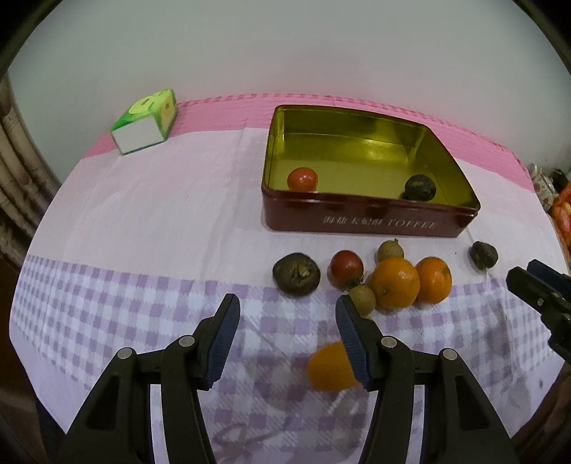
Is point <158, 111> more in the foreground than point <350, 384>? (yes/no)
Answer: No.
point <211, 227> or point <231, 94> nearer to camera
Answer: Point <211, 227>.
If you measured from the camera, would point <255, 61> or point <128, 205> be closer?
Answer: Point <128, 205>.
